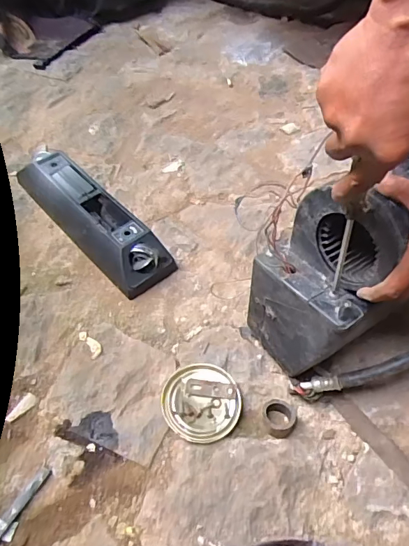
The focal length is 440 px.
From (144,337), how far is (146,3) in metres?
1.225

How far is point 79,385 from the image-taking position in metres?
0.595

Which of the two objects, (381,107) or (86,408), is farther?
(86,408)

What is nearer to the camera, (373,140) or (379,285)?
(373,140)

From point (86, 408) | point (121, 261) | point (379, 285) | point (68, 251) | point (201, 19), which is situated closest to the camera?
point (379, 285)

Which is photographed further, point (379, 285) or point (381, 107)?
point (379, 285)

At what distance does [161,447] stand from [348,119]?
44.0 cm

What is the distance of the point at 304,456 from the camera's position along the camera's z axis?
54.4 cm

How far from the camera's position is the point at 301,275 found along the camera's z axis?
1.697 feet

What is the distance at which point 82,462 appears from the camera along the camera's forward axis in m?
0.542

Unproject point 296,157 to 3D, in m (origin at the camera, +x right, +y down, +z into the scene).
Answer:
(0.204, -0.257, 0.970)

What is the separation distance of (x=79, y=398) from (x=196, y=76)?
0.965m

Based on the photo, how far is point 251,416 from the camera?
58.7 centimetres

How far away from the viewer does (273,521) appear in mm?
491

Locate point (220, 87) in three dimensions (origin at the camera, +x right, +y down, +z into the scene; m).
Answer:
(0.044, -0.502, 1.182)

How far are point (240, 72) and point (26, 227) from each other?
0.765 m

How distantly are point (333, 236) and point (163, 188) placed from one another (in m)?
0.477

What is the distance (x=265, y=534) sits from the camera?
0.483 m

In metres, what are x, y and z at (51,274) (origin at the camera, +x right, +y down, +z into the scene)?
(-0.257, 0.002, 0.736)

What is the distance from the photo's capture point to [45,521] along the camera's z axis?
0.499m

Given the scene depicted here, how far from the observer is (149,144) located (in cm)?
98.9

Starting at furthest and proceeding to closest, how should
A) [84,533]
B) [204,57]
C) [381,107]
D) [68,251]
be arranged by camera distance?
[204,57] → [68,251] → [84,533] → [381,107]

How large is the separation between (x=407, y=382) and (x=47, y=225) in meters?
0.655
